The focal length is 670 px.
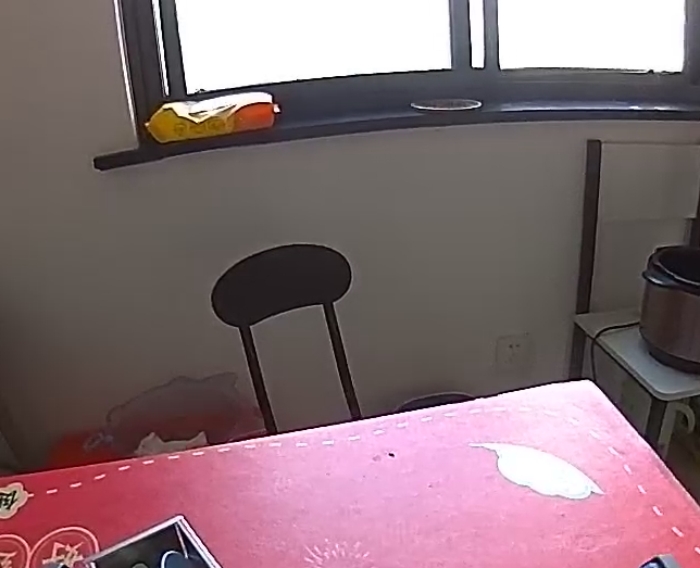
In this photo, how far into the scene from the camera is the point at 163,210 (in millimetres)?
1315

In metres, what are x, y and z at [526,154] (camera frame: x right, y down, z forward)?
(0.387, -0.292, 1.430)

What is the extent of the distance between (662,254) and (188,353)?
3.543ft

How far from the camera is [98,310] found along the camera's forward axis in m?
1.356

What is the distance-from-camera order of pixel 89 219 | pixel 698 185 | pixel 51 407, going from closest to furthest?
1. pixel 89 219
2. pixel 51 407
3. pixel 698 185

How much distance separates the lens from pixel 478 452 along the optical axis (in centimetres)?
66.4

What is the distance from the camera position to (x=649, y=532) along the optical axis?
53.2 centimetres

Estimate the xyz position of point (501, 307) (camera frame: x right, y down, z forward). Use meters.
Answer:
(0.360, 0.053, 1.569)

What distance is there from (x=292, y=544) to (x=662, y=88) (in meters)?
1.548

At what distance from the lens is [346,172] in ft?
4.483

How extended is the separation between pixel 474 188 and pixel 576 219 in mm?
281

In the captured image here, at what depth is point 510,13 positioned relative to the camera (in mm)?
1457

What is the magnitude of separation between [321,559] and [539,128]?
3.730 feet

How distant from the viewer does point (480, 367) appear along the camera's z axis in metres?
1.626

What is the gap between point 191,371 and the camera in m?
1.451

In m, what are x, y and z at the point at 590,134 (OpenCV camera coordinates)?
(0.545, -0.354, 1.440)

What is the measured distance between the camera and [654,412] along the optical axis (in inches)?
53.83

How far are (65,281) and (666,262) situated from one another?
1302 mm

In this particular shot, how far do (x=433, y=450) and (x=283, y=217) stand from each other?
2.618ft

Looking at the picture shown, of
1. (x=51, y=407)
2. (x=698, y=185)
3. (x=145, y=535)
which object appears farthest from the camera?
(x=698, y=185)

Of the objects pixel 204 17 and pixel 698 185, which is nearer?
pixel 204 17

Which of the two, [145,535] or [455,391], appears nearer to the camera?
[145,535]
